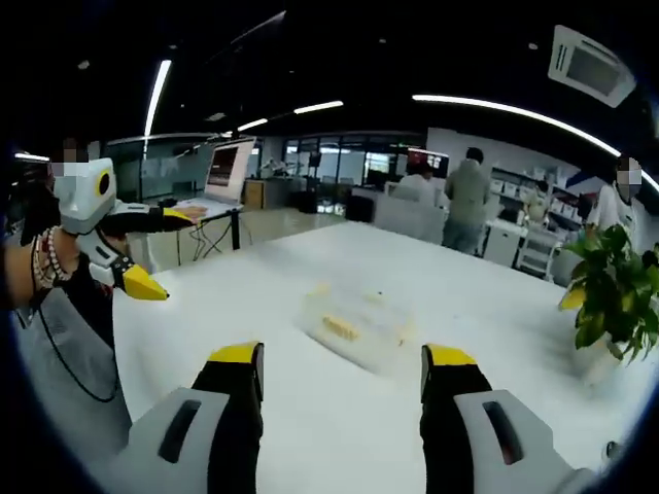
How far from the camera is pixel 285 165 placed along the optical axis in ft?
17.563

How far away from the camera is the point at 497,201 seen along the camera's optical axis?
243.2 cm

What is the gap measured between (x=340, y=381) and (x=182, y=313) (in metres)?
0.344

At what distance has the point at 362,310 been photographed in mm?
442

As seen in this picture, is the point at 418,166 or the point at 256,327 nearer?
the point at 256,327

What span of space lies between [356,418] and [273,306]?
0.957 feet

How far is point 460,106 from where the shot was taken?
3.491 m

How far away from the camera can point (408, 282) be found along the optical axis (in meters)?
0.603

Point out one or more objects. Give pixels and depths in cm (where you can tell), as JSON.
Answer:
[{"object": "container", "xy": [355, 323]}, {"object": "table", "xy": [340, 422], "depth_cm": 21.3}, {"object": "laptop", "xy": [219, 175], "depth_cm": 75.0}]

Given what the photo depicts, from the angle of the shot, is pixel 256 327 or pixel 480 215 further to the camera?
pixel 480 215

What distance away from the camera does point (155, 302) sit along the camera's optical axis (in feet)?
1.198

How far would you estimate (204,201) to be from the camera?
750 mm

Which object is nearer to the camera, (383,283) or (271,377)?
(271,377)

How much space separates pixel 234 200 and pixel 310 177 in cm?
469.6

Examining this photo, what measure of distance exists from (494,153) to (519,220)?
5.645 ft

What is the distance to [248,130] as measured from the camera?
17.292 feet

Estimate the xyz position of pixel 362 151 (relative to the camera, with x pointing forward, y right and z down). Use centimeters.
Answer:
(496.1, 61.1, -243.2)

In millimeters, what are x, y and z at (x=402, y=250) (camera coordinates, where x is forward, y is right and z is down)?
(862, 260, 0)
